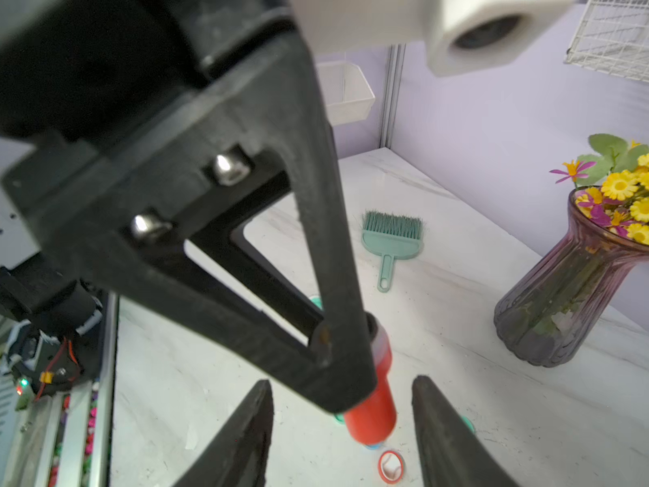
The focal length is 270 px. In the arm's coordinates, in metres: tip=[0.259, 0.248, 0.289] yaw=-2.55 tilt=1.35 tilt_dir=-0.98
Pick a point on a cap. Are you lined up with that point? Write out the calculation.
Cap: at (392, 465)
Spot straight below the gripper: (342, 393)
Offset right in the image ≈ 0.063 m
Offset up in the image ≈ 0.043 m (as if seen from straight overhead; perspective puts the point's pixel below the landing spot)
Image right, in the arm's axes = (cos(yaw), sin(yaw)) = (cos(-2.55), sin(-2.55)) = (-0.830, -0.558)
Image up, in the arm's axes = (-sin(yaw), cos(yaw)) = (0.558, -0.830)
Move = offset right · image right + offset up · image up = 0.063 · (-0.830, -0.558) + 0.043 · (0.558, -0.830) = (-0.028, -0.071) m
Goal = tip + move = (0.259, 0.248) + (-0.028, -0.071) = (0.231, 0.177) m
Distance to move = √((-0.028)² + (-0.071)²) = 0.076 m
Lined up (within 0.02 m)? 0.076 ≥ 0.02, so no
